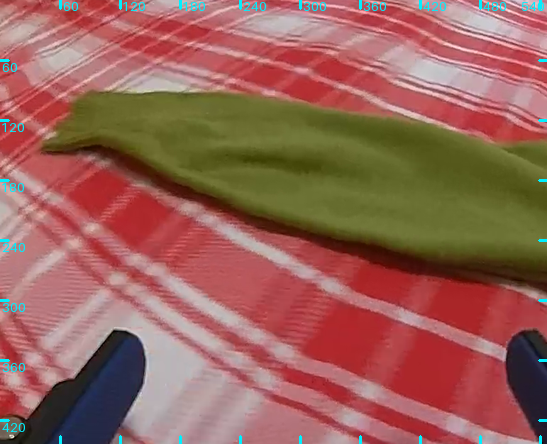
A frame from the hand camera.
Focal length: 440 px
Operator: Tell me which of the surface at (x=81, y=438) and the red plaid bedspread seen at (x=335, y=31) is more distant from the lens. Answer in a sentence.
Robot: For the surface at (x=81, y=438) versus the red plaid bedspread seen at (x=335, y=31), the deeper object is the red plaid bedspread seen at (x=335, y=31).
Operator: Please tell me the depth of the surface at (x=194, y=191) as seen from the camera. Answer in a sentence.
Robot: The estimated depth of the surface at (x=194, y=191) from the camera is 24.2 centimeters.
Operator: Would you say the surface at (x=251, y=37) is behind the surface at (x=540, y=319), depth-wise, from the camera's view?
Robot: Yes
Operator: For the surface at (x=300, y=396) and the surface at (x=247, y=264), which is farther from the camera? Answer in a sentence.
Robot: When the surface at (x=300, y=396) and the surface at (x=247, y=264) are compared by camera distance, the farther is the surface at (x=247, y=264).
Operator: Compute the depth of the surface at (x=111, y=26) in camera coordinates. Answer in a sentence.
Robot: The depth of the surface at (x=111, y=26) is 44.0 centimeters.
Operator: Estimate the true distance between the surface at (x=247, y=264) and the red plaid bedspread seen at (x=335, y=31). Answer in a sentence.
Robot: The actual distance between the surface at (x=247, y=264) and the red plaid bedspread seen at (x=335, y=31) is close to 29.4 centimeters.
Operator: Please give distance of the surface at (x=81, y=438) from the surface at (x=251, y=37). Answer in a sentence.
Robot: The distance from the surface at (x=81, y=438) to the surface at (x=251, y=37) is 38.5 centimeters.
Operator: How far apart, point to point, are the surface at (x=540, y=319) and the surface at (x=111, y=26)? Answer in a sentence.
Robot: The distance from the surface at (x=540, y=319) to the surface at (x=111, y=26) is 49.3 centimeters.
